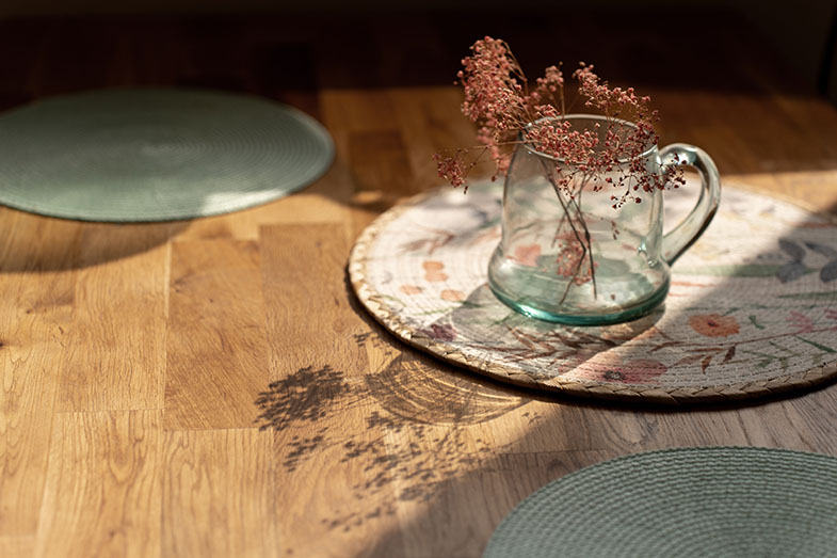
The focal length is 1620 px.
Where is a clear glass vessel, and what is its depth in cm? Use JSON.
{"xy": [591, 238], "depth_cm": 105.7}
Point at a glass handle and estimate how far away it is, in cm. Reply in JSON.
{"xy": [703, 204], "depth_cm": 107.0}
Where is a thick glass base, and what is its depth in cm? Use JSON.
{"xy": [586, 317], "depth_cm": 106.0}
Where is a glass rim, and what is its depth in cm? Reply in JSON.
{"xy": [580, 117], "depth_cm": 103.7}
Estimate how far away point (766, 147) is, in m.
1.374
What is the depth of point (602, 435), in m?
0.973
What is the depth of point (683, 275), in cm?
112.8
